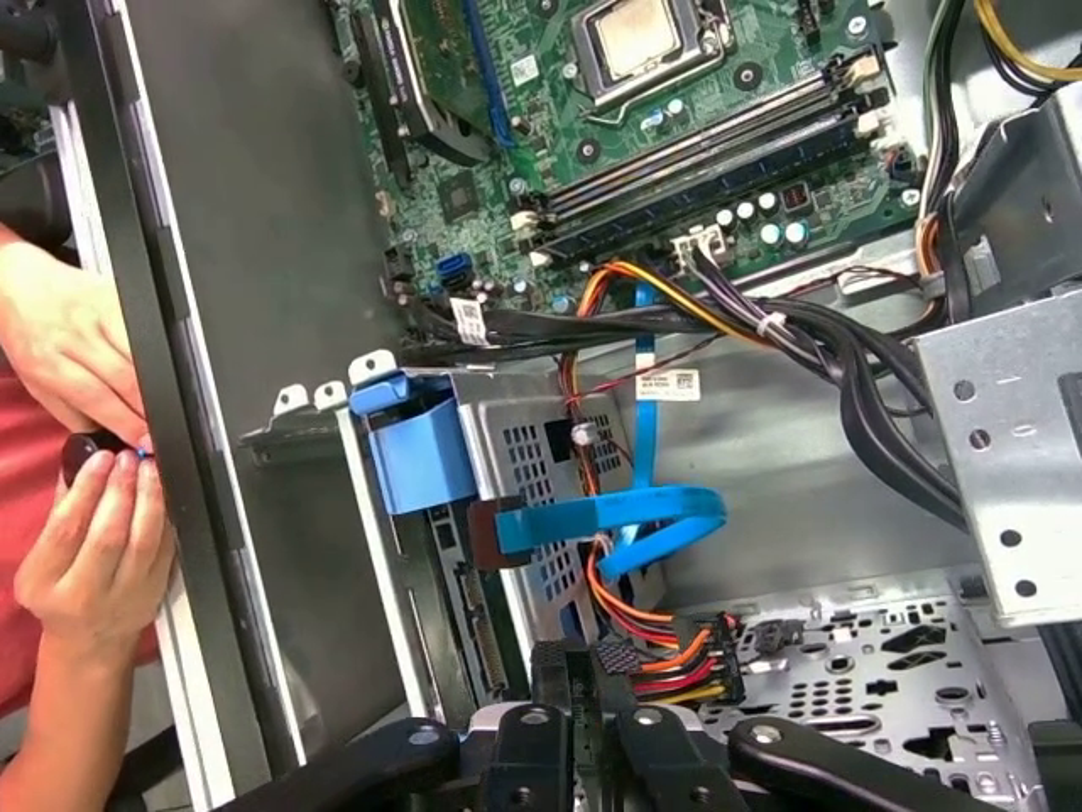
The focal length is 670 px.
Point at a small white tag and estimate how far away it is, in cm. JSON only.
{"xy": [672, 383], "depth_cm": 26.9}
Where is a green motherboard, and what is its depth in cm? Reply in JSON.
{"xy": [677, 102], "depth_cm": 29.5}
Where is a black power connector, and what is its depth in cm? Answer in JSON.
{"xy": [729, 657], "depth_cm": 18.0}
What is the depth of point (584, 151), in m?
0.32
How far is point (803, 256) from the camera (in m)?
0.28
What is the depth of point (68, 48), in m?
0.23
